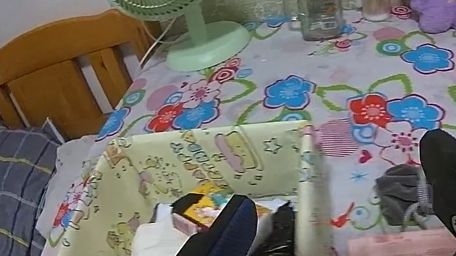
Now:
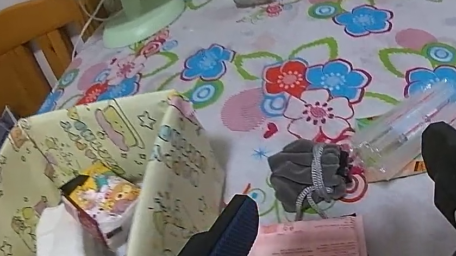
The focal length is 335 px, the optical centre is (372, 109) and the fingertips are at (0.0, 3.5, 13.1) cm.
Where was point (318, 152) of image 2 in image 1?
[422, 175]
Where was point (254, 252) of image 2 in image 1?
out of view
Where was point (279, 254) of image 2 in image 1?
out of view
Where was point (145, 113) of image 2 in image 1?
[272, 139]
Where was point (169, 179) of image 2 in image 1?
[316, 197]
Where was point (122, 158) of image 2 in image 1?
[234, 178]
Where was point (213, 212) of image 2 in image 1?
[329, 227]
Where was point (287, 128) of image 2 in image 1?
[379, 154]
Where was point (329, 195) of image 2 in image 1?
[430, 210]
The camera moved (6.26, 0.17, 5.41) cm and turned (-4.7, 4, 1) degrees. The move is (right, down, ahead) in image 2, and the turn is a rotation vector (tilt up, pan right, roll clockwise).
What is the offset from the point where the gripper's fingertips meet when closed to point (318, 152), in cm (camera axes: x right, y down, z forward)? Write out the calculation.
Match in image 1: (422, 175)
Lens distortion: small
Without the rotation = (422, 175) rotated by (4.7, -4, -1) degrees = (399, 146)
Shift in x = 399 − 318 = 81 px
Pixels from centre = 399 − 372 = 27 px
Depth = (focal length × move right − pixels from centre × move ahead) / shift = (335 × 6.26 − 27 × 5.41) / 81 = (2097.1 − 146.07) / 81 = 1951.03 / 81 = 24.1 cm
Right of the camera = (x − centre x) × depth / focal length = (318 − 372) × 24.1 / 335 = -3.9 cm
Down from the camera = (y − centre y) × depth / focal length = (152 − 109) × 24.1 / 335 = 3.1 cm
From the fingertips = (right, down, depth) − fingertips = (-3.9, 3.1, 24.1) − (0.0, 3.5, 13.1) = (-3.9, -0.4, 11.0) cm
If I closed now, would that point be between the fingertips? no
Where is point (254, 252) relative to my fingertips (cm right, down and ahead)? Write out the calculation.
Match in image 1: out of view, so can't triangulate
Estimated depth ≈ 20.2 cm
Right of the camera ≈ -8.0 cm
Down from the camera ≈ 9.7 cm
From the fingertips = (right, down, depth) − fingertips = (-8.0, 9.7, 20.2) − (0.0, 3.5, 13.1) = (-8.0, 6.2, 7.1) cm
If I closed now, would that point be between the fingertips? no
